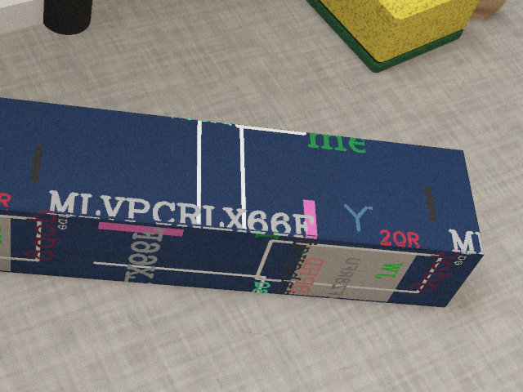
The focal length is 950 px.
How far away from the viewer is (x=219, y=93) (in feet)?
1.298

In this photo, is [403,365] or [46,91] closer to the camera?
[403,365]

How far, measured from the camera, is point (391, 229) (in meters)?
0.322

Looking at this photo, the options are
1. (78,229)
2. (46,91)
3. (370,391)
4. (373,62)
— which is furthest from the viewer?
(373,62)

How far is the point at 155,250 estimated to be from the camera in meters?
0.317

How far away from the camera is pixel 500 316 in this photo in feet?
1.177

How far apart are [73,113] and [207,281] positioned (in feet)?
0.245

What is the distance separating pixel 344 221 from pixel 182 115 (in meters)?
0.097

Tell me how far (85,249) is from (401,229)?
107mm

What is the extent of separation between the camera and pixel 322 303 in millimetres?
345

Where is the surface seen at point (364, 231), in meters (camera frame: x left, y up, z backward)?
(-0.035, -0.012, -0.319)

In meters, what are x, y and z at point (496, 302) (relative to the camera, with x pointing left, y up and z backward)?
(-0.090, -0.041, -0.362)

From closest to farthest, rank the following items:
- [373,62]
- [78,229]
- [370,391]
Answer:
1. [78,229]
2. [370,391]
3. [373,62]

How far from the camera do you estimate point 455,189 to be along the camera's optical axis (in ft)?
1.112

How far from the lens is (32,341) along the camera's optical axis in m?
0.312

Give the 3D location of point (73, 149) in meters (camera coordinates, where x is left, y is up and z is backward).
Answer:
(0.062, 0.015, -0.314)

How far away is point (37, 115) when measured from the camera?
0.319m

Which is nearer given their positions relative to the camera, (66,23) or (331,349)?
(331,349)

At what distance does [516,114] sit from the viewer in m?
0.426

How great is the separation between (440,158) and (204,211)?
93 millimetres

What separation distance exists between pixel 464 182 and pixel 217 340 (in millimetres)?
105

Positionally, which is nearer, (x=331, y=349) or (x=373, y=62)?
(x=331, y=349)

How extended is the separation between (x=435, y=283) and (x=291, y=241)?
0.061 m
